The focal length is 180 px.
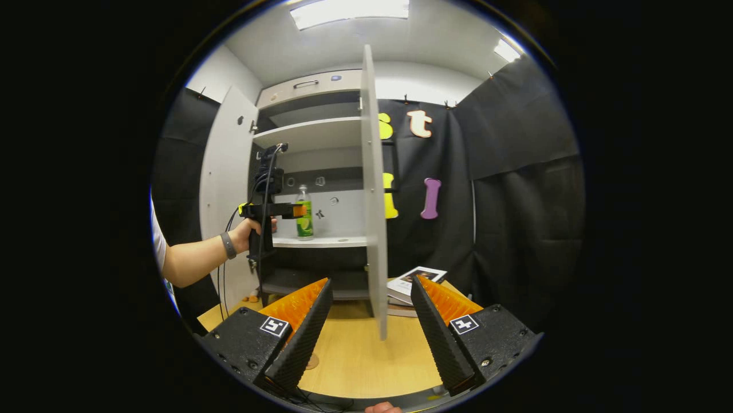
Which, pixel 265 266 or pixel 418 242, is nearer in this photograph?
pixel 265 266

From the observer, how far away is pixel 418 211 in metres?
1.052

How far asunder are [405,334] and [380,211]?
1.407 ft

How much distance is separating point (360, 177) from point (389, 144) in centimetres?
43.9

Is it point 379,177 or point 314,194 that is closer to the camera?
point 379,177

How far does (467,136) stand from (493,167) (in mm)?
356

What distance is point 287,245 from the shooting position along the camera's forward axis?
494mm

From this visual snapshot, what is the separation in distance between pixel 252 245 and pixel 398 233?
871 mm

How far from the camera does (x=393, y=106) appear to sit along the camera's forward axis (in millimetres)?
966

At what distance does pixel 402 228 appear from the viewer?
3.439 ft

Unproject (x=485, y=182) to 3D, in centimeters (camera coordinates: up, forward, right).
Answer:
(28.5, 90.3, 78.3)

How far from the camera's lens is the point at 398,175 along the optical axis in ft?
3.338

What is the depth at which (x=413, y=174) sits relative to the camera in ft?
3.370

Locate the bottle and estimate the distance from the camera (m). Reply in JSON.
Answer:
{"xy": [306, 228], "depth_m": 0.589}

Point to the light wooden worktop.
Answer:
[361,355]

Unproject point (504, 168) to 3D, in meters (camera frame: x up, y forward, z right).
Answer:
(0.344, 0.708, 0.814)

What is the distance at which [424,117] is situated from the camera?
3.245 ft

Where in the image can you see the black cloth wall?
(515, 218)

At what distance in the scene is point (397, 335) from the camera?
39.3 centimetres
